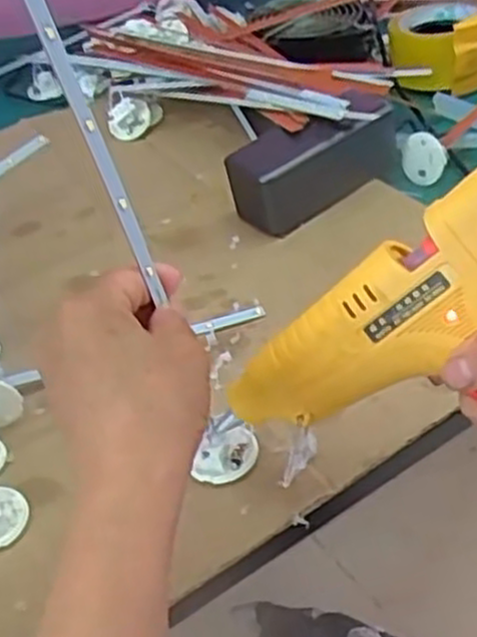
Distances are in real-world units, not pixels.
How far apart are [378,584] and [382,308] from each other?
93.1cm

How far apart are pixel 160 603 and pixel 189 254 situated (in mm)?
371

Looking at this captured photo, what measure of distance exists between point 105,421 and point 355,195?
1.250 ft

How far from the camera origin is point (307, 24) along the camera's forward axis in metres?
0.791

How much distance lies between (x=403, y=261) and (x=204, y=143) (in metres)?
0.403

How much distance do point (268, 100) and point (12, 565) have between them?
1.380 feet

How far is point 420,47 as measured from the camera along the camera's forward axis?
736mm

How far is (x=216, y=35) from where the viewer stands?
2.561 ft

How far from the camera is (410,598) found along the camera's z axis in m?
1.164

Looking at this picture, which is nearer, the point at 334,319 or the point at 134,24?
the point at 334,319

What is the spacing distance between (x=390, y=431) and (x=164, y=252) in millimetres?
238

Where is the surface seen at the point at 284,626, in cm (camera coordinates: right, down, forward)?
(3.3, 22.7, 55.4)

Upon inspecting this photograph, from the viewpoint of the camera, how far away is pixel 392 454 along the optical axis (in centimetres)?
41.5

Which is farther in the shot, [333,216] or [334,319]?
[333,216]

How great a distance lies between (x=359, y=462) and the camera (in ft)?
1.350

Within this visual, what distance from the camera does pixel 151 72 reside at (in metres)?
0.744

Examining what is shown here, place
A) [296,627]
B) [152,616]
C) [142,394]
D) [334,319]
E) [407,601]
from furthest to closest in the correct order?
[407,601] > [296,627] > [334,319] > [142,394] > [152,616]

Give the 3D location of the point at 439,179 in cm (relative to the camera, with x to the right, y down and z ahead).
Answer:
(15.9, -10.8, 62.1)

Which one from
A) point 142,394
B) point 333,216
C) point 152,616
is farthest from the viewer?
point 333,216

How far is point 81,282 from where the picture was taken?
0.575 metres

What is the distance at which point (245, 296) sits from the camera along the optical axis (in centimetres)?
54.0

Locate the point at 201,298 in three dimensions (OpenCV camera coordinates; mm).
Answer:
(-24, -12, 540)

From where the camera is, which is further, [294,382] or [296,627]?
[296,627]
